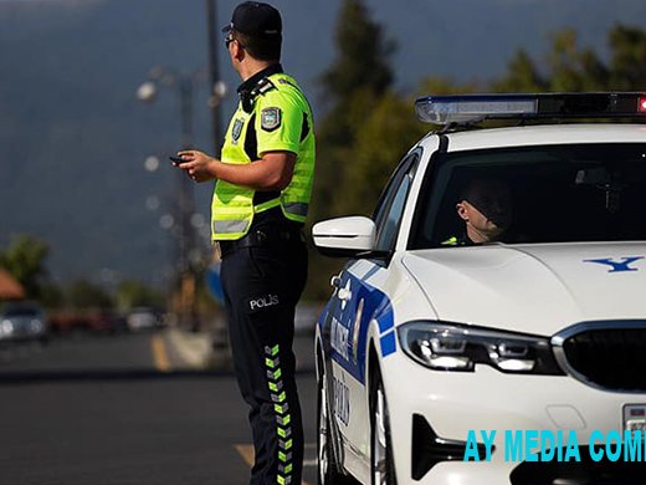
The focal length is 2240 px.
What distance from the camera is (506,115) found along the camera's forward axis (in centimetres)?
926

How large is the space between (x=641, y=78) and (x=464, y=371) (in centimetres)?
4707

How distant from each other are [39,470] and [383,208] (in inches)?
128

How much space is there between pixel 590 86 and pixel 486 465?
1819 inches

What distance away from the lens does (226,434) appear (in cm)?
1494

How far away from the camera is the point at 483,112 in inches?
366

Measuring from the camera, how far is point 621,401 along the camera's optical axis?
23.2ft

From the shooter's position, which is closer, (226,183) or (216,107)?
(226,183)

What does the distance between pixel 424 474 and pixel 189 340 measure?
60881 mm

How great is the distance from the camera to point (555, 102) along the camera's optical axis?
9467 mm

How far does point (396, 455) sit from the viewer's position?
24.6ft

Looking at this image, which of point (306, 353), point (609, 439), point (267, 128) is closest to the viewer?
point (609, 439)

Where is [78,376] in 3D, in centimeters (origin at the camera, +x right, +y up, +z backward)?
(-299, -164, -2752)

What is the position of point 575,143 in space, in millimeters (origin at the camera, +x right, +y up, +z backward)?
(1026, 401, -9100)

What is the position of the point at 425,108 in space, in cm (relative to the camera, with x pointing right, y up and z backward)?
(43, 56, -940)

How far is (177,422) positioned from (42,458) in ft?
11.3

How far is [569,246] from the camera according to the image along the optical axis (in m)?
8.26

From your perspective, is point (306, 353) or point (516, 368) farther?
point (306, 353)

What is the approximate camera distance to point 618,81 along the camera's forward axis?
53519 millimetres

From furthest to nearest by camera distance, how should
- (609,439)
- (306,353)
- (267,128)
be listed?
(306,353)
(267,128)
(609,439)

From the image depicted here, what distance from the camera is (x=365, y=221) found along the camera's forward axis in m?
9.00

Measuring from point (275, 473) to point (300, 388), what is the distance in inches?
489

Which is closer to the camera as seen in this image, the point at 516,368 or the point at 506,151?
the point at 516,368
